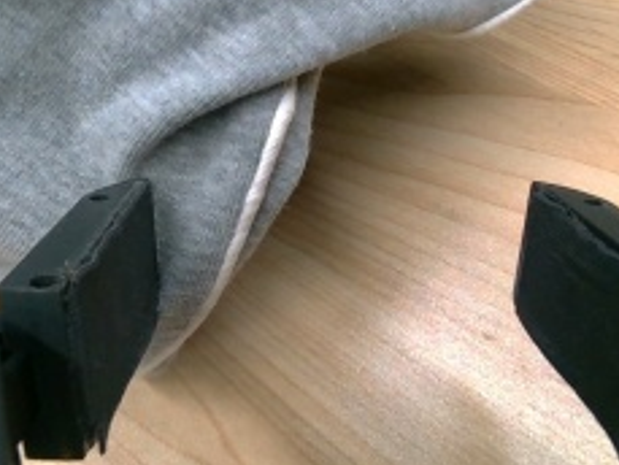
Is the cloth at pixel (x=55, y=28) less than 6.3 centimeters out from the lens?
no
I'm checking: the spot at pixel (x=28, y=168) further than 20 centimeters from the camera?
no
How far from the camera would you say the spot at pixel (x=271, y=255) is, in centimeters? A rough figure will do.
around 15 centimeters
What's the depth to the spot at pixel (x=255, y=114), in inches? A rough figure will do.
around 5 inches
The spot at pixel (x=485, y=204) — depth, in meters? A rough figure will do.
around 0.15 meters
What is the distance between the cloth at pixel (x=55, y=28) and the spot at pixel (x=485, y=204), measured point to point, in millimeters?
around 108 millimeters
